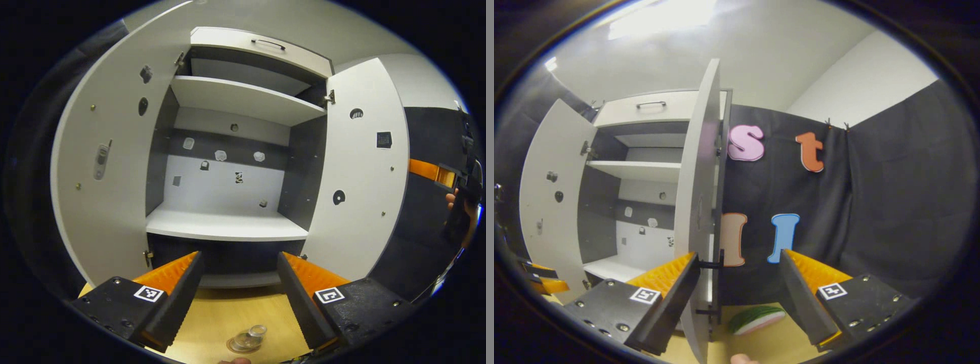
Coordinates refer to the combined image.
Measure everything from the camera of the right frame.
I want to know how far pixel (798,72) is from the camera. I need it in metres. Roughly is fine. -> 1.37m.
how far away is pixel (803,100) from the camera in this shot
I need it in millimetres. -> 1710mm.
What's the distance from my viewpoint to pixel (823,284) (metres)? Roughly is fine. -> 0.08m.
